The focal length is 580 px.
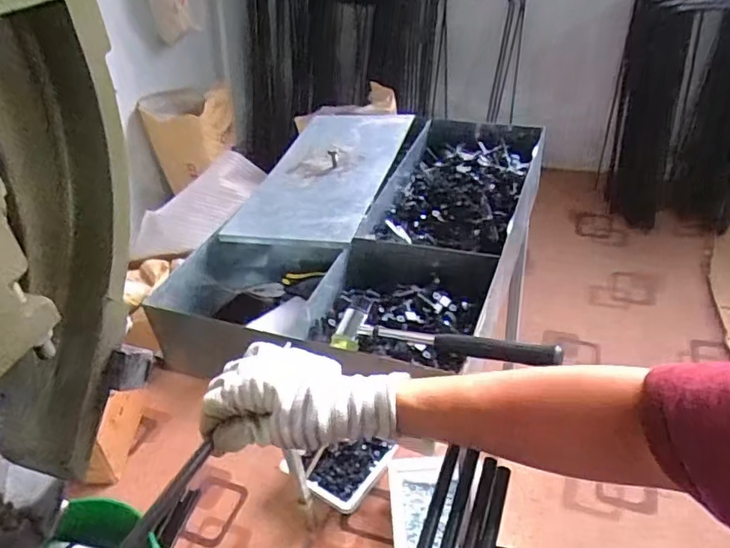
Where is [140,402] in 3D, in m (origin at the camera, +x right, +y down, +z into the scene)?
(-0.682, 0.388, 1.742)

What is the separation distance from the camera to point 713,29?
191.7 centimetres

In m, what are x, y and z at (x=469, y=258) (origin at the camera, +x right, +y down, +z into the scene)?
(0.138, -0.021, 0.763)

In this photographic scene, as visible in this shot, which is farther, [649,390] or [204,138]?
[204,138]

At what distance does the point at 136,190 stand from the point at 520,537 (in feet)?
6.336

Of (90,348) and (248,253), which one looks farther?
(248,253)

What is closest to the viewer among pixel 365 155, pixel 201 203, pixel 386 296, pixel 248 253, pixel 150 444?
pixel 386 296

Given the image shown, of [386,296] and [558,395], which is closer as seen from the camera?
[558,395]

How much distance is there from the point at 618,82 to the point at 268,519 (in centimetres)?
178.7

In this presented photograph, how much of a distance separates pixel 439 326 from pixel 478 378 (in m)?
0.289

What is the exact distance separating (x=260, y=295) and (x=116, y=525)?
1.301 ft

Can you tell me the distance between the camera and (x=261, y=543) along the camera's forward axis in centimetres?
143.3

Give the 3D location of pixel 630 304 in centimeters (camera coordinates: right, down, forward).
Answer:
(92.8, 10.7, 202.1)

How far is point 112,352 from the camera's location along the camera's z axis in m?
0.288

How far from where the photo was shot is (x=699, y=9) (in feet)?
6.310

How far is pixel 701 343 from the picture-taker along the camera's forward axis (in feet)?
6.046

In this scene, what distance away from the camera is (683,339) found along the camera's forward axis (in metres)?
1.912

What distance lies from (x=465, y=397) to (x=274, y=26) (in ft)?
8.471

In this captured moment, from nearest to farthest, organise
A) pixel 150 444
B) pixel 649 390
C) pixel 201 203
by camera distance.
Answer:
pixel 649 390 < pixel 150 444 < pixel 201 203

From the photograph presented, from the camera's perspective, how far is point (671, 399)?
0.334m

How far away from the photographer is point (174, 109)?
2.498 metres

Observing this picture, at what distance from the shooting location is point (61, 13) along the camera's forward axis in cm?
23.4
